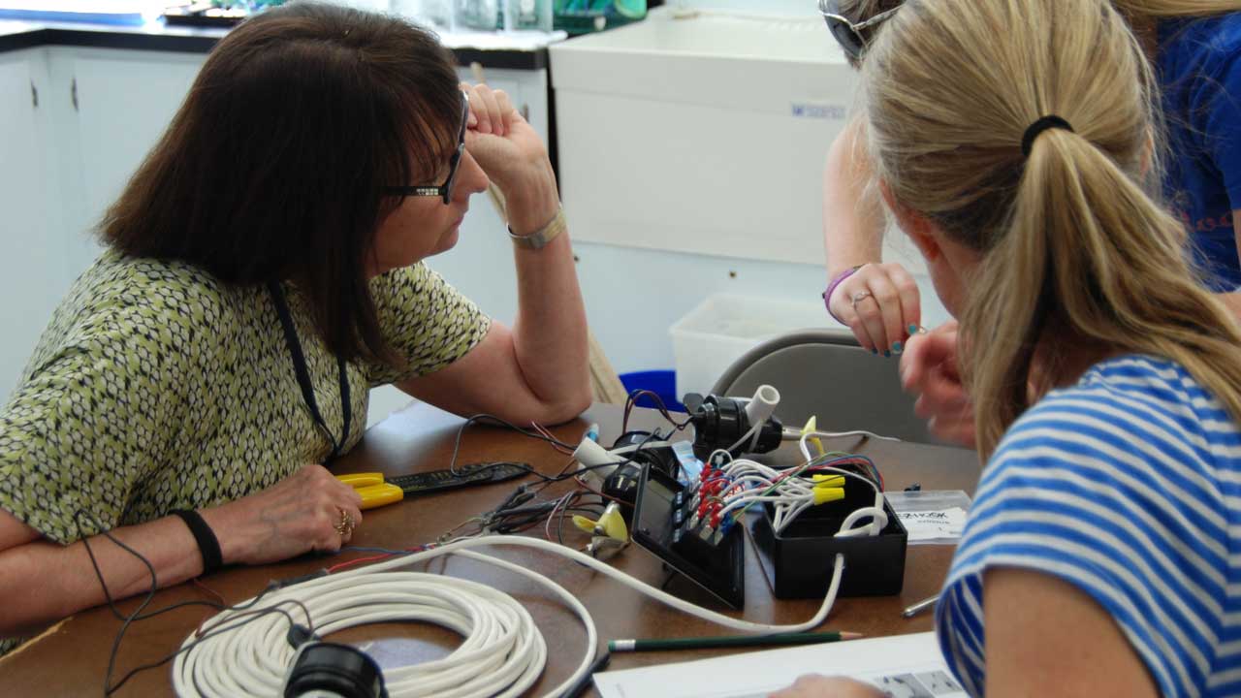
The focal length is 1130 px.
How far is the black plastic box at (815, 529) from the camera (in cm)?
109.8
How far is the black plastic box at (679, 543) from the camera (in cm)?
109.1
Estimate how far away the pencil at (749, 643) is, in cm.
102.6
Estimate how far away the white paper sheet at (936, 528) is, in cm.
126.4
